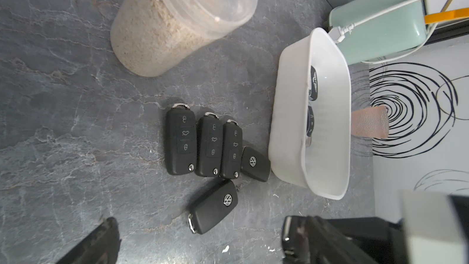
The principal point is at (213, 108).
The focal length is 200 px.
Taking the camera as the origin, where is the black car key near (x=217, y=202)? Express it as x, y, z in mm along x right, y down, z forward. Answer: (6, 95, 224)
